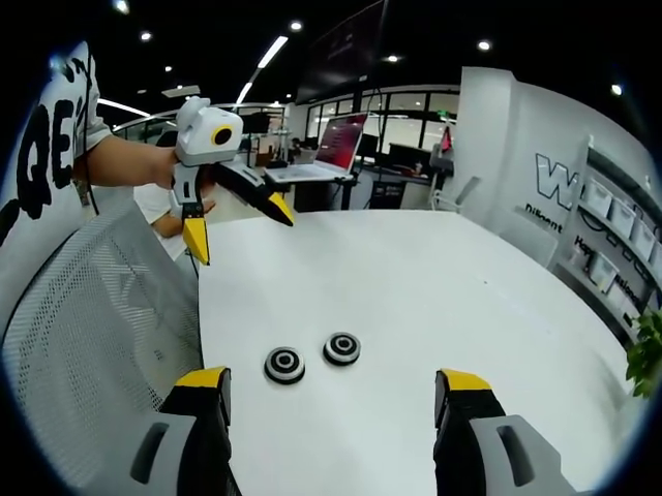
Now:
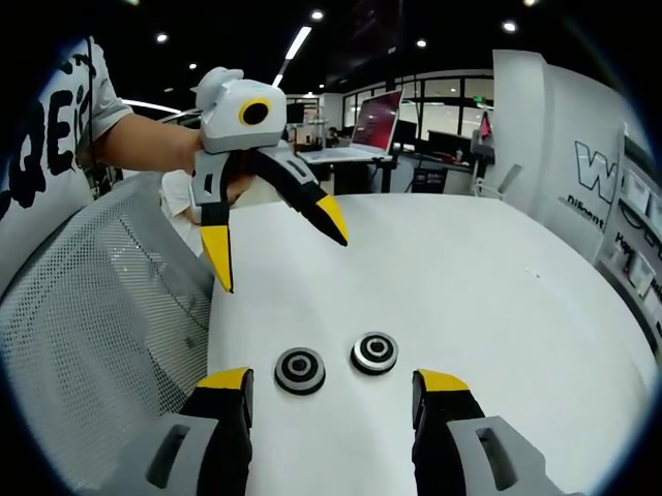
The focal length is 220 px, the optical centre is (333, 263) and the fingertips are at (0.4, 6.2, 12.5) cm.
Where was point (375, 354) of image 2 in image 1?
[343, 349]
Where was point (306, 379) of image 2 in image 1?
[291, 370]
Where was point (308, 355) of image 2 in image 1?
[291, 352]
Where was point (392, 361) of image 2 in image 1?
[356, 354]
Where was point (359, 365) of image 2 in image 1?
[330, 358]
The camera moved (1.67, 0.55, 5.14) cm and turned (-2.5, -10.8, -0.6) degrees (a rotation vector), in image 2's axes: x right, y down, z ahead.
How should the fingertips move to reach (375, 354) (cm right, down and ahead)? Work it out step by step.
In image 1: (343, 349)
Lens distortion: too large to triangulate
Estimated depth ≈ 18.1 cm
Right of the camera ≈ 3.8 cm
Down from the camera ≈ 8.2 cm
From the fingertips = (right, down, depth) - fingertips = (3.8, 8.2, 18.1) - (0.4, 6.2, 12.5) = (3.4, 2.0, 5.6) cm
If I closed now, would that point be between the fingertips? no
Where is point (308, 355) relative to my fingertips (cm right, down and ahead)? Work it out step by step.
In image 1: (291, 352)
Lens distortion: too large to triangulate
Estimated depth ≈ 18.1 cm
Right of the camera ≈ -2.2 cm
Down from the camera ≈ 8.2 cm
From the fingertips = (right, down, depth) - fingertips = (-2.2, 8.2, 18.1) - (0.4, 6.2, 12.5) = (-2.6, 2.0, 5.6) cm
If I closed now, would that point be between the fingertips? no
